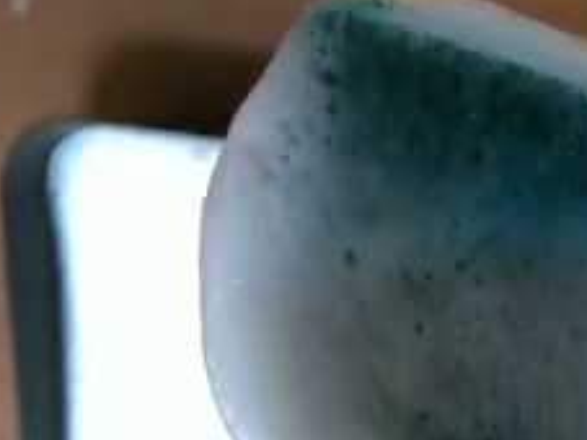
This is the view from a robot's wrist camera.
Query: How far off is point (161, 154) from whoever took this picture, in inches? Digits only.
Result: 11.7
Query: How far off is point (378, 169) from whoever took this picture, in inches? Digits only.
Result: 3.2
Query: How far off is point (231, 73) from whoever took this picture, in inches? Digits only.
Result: 11.8
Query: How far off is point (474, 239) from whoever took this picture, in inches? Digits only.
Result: 3.1
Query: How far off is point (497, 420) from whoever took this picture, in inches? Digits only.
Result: 3.1
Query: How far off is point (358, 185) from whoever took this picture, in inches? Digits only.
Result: 3.3
